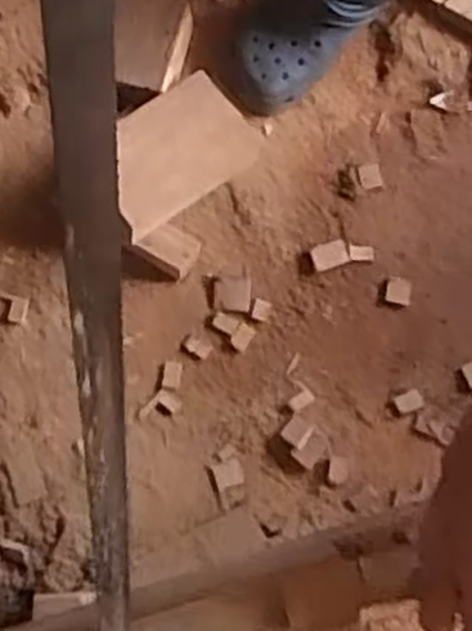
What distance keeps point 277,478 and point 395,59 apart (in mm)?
499

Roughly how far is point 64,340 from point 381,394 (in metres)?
0.341

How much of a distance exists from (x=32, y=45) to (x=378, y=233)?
0.464 meters

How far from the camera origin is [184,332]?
98.0 cm

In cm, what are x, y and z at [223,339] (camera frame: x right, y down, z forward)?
(-1.5, 2.2, 98.1)

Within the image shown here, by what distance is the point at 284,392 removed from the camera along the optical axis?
3.169ft

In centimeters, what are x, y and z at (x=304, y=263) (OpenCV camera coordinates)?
(7.6, -6.1, 99.2)

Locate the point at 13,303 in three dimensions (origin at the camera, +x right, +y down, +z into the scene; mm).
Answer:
(-248, -15, 980)

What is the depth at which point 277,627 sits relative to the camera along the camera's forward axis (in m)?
0.528

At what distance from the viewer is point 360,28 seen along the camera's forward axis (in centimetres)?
102.7

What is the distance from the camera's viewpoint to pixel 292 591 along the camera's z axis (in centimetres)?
53.4

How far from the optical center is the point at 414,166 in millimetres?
1008

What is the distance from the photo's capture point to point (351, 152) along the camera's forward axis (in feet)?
3.328

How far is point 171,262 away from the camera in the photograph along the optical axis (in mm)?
983

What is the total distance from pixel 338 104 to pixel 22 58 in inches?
15.11

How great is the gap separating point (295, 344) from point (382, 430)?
124 mm

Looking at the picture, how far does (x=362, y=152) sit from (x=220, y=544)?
449mm

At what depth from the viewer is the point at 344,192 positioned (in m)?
1.005
